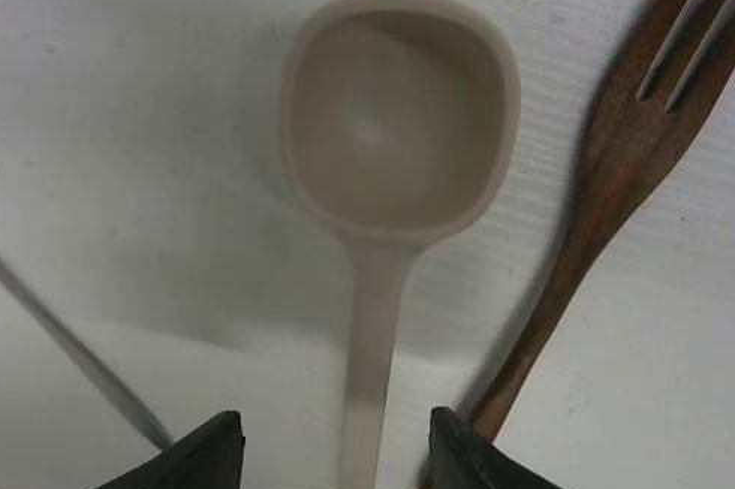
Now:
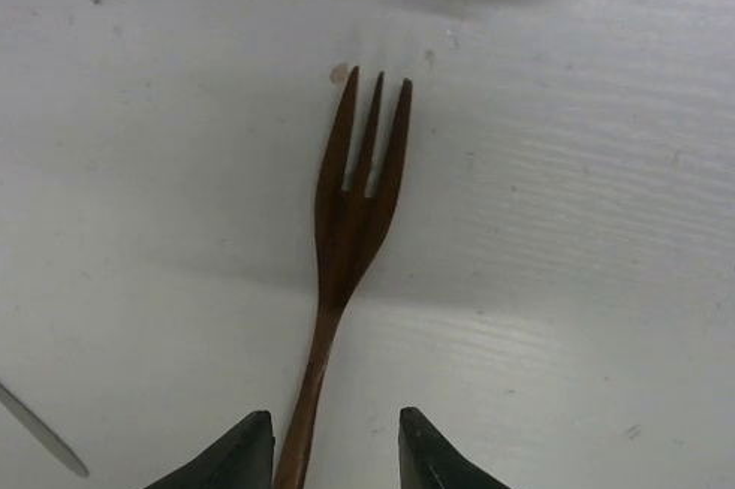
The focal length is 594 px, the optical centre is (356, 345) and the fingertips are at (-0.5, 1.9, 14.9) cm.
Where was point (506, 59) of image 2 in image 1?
out of view
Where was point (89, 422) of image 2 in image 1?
[178, 383]
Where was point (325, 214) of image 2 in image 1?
[608, 127]
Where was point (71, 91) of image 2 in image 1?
out of view
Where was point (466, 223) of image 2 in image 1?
out of view
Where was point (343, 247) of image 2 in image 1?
[619, 174]
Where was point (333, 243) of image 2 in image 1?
[606, 167]
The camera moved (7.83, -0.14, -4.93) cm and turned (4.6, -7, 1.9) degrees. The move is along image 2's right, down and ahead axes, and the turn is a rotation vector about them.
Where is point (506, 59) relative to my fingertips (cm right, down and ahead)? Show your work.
Match in image 1: out of view, so can't triangulate
Estimated depth: about 15.2 cm
Right of the camera = (x - centre x) * depth / focal length = (506 - 356) * 15.2 / 594 = 3.8 cm
Down from the camera = (y - centre y) * depth / focal length = (59 - 345) * 15.2 / 594 = -7.3 cm
From the fingertips = (right, down, depth) - fingertips = (3.8, -7.3, 15.2) - (-0.5, 1.9, 14.9) = (4.3, -9.2, 0.3) cm
If I closed now, would that point be between the fingertips? no
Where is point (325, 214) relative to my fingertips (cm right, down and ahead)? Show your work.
Match in image 1: (608, 127)
Lens distortion: small
Without the rotation = (608, 127) rotated by (-4.6, 7, -1.9) degrees = (683, 159)
Shift in x = 683 - 325 = 358 px
Pixels from centre = 683 - 356 = 327 px
Depth = (focal length * move right - pixels from centre * move ahead) / shift = (594 * 7.83 - 327 * (-4.93)) / 358 = (4651.02 - (-1612.11)) / 358 = 6263.13 / 358 = 17.5 cm
Right of the camera = (x - centre x) * depth / focal length = (325 - 356) * 17.5 / 594 = -0.9 cm
Down from the camera = (y - centre y) * depth / focal length = (214 - 345) * 17.5 / 594 = -3.9 cm
From the fingertips = (right, down, depth) - fingertips = (-0.9, -3.9, 17.5) - (-0.5, 1.9, 14.9) = (-0.4, -5.8, 2.6) cm
If I closed now, would that point be between the fingertips? no
